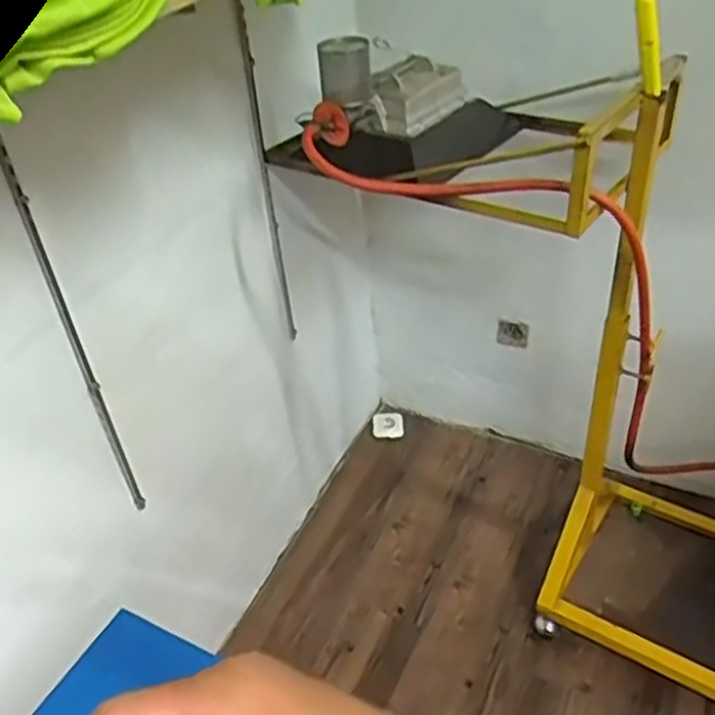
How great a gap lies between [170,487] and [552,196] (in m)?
0.798

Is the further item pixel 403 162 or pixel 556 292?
pixel 556 292

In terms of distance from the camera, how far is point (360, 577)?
1736 mm

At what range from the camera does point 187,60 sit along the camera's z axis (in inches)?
46.07

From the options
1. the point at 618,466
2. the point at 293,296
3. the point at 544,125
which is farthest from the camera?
the point at 618,466

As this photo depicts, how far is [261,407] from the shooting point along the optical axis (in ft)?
5.149

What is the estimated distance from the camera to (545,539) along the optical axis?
179.3 centimetres

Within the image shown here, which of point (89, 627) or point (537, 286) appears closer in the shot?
point (89, 627)

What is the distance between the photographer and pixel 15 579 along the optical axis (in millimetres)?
1092

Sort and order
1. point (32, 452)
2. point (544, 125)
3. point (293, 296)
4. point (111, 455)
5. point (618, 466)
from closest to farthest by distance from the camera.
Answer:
point (32, 452) → point (111, 455) → point (544, 125) → point (293, 296) → point (618, 466)

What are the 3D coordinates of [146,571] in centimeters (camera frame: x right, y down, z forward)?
(-36.7, 37.3, 132.1)

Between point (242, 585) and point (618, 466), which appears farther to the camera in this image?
point (618, 466)

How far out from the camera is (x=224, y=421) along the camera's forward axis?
146.5 cm

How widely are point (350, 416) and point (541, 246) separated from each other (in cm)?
75.5

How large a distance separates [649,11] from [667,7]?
0.029 metres

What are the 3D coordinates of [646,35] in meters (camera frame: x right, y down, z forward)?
(0.390, -0.434, 1.021)

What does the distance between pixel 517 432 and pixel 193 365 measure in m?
1.026

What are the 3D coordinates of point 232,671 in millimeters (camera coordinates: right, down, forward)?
(-42, 105, 252)

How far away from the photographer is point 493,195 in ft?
3.657

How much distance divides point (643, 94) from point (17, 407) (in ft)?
3.166

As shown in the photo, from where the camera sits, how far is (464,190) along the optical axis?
1124 millimetres

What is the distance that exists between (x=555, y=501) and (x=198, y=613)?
948 millimetres

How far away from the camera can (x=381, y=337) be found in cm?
206.4
